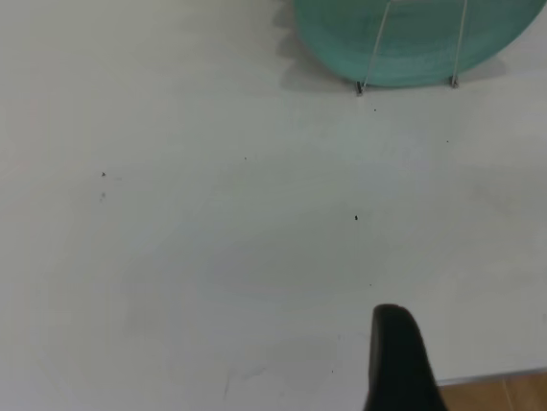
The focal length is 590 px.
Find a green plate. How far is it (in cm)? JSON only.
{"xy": [333, 25], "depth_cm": 48.7}
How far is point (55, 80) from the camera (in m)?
0.541
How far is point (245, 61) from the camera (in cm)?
54.3
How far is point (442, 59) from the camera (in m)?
0.500
